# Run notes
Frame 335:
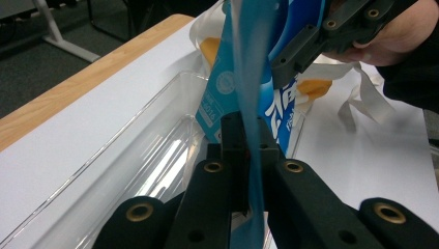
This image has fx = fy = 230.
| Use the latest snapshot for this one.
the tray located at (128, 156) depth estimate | 282 millimeters |
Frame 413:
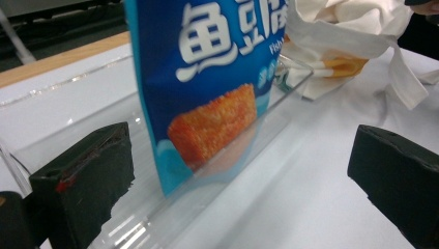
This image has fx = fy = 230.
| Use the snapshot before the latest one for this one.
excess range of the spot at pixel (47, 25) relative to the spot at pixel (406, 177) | 1136 millimeters |
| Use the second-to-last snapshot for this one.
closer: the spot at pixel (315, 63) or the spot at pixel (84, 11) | The spot at pixel (315, 63) |
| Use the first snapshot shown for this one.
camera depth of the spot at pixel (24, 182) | 248 millimeters |
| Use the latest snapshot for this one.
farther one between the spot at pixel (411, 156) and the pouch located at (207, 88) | The pouch located at (207, 88) |
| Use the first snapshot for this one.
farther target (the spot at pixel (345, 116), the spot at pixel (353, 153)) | The spot at pixel (345, 116) |
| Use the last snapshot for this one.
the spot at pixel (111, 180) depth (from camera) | 73 millimeters |
